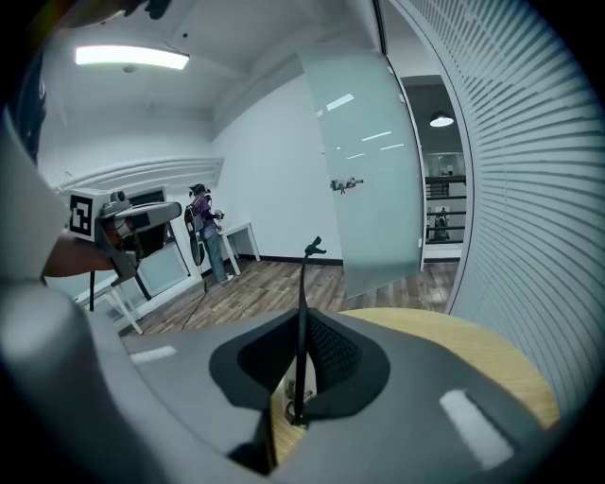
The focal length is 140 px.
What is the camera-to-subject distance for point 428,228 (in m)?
1.36

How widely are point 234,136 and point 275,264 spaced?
2.26 metres

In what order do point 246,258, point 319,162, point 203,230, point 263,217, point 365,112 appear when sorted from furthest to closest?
point 246,258, point 263,217, point 203,230, point 319,162, point 365,112

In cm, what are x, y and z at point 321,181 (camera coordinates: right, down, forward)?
(21.0, -69.3, 159.1)

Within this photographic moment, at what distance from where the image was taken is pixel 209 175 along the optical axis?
2.40m

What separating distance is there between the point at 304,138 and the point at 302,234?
1.24 meters

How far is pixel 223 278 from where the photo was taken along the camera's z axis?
1975mm

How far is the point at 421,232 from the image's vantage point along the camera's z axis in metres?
1.20

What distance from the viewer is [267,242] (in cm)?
238.5

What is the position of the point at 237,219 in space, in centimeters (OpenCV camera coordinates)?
(-126.1, -38.9, 256.3)

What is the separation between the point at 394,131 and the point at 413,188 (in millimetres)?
516

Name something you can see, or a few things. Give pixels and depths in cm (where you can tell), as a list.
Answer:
- person (204, 231): 178.0 cm
- frosted glass door (373, 162)

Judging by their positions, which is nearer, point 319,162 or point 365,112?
point 365,112

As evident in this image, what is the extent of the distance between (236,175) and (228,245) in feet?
3.92

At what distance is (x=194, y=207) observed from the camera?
5.474 feet

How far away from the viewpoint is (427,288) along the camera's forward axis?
107.4cm

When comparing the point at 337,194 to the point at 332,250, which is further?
the point at 332,250

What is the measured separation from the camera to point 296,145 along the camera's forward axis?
1559 millimetres
